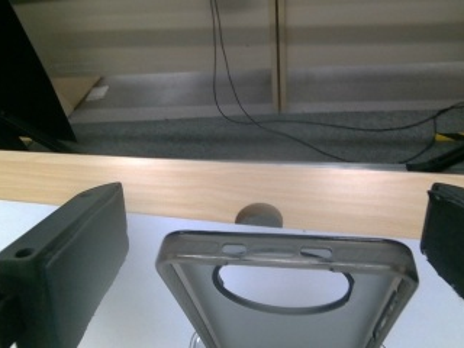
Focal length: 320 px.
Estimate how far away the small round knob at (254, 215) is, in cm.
35.0
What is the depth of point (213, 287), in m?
0.092
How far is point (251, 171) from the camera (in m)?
0.377
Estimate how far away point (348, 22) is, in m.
1.189
